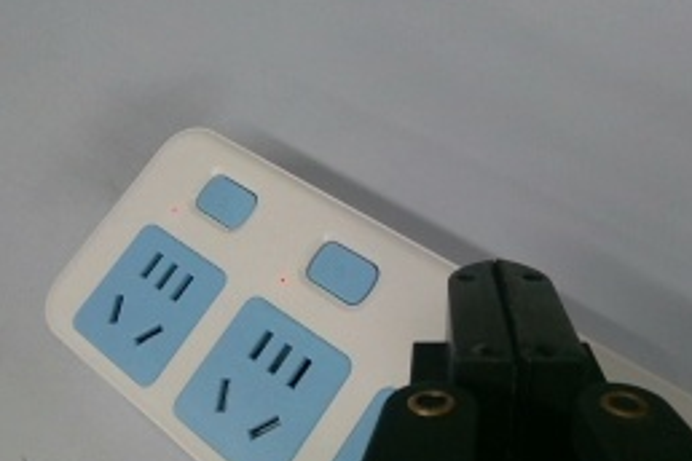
Does the power strip @ column 242, row 301 need moving right or left to be centred horizontally in the frame?
Answer:
right
Is the button @ column 341, row 272 thinner than 0.03 metres across? (yes/no)
Answer:
yes
